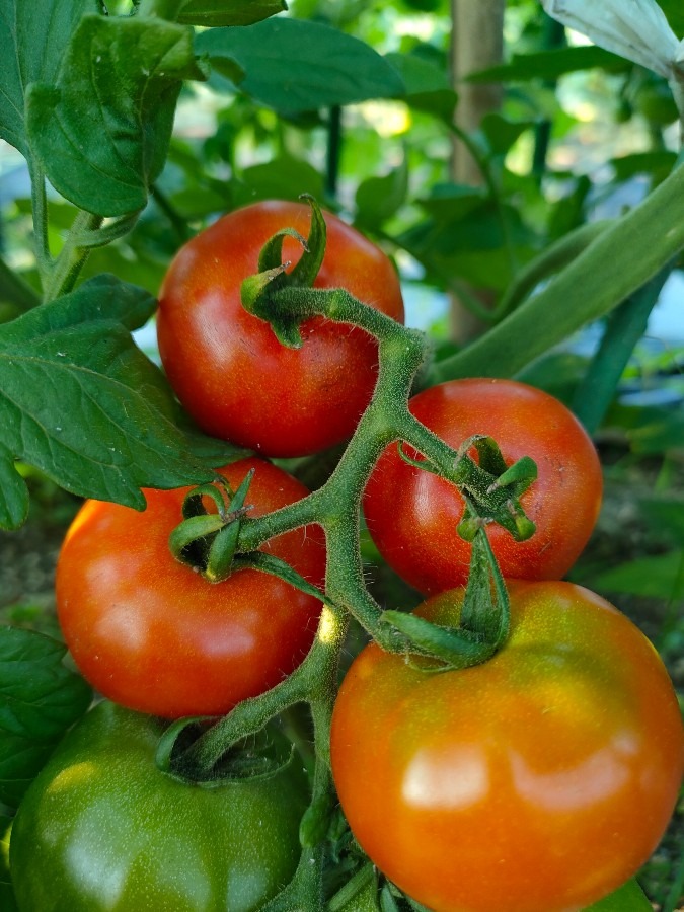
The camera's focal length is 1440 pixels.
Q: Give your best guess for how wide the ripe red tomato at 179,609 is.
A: Approx. 63 mm
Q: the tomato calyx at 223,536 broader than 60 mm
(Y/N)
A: N
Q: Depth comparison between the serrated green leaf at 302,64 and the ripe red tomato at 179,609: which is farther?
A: The serrated green leaf
